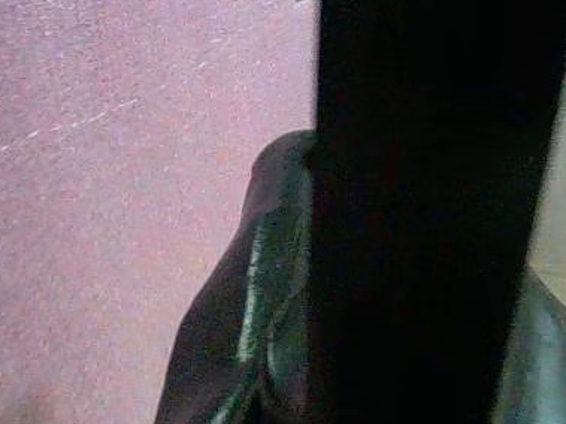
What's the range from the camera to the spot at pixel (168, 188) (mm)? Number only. 170
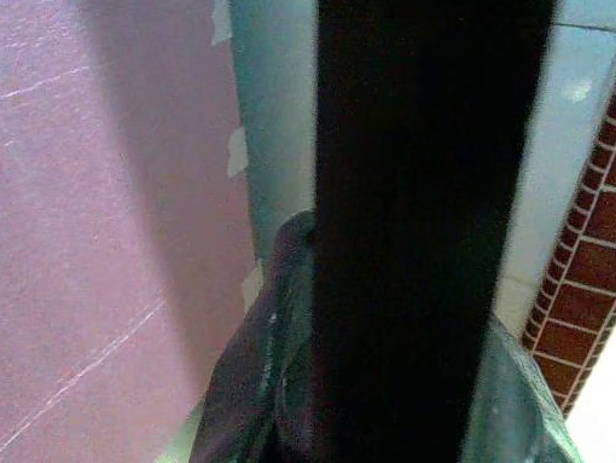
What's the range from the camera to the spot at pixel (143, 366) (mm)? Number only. 357
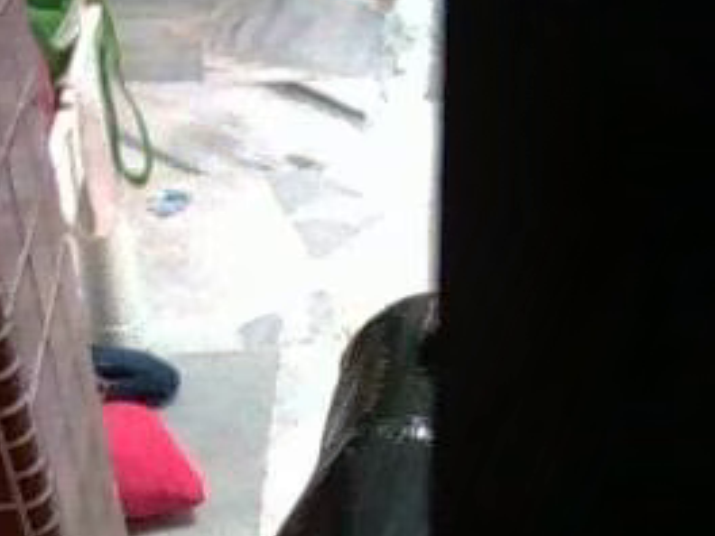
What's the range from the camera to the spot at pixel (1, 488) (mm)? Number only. 527
